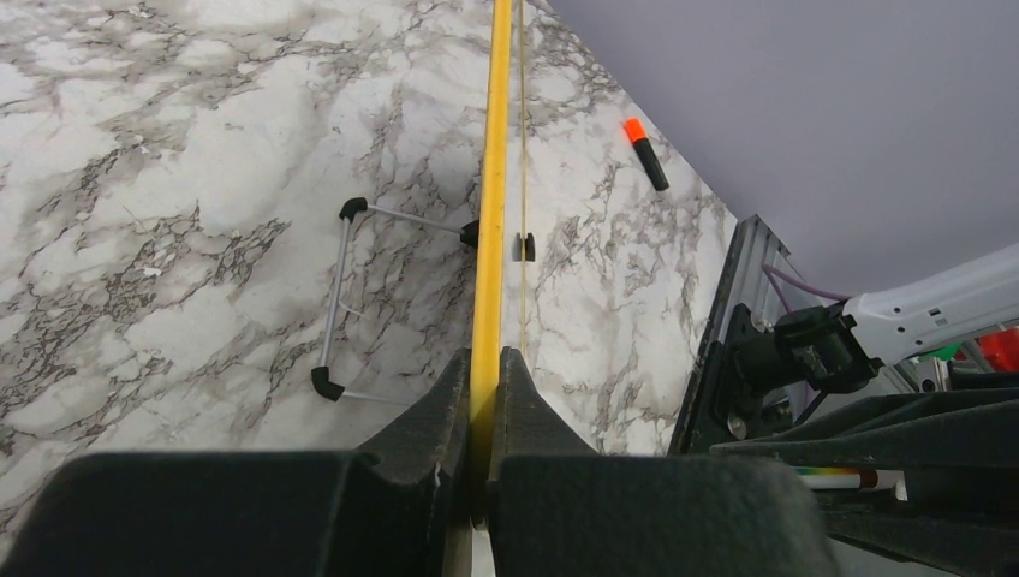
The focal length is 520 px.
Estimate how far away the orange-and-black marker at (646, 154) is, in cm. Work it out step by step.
True size ≈ 10.7 cm
Edge pixels: (629, 119), (662, 188)
Size in pixels = √((662 - 629)² + (188 - 119)²) = 76 px
Depth = focal length × true size / size in pixels = 520 × 10.7 / 76 = 73.2 cm
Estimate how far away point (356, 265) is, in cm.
38.5
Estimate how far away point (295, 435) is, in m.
0.314
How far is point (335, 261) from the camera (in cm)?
37.7
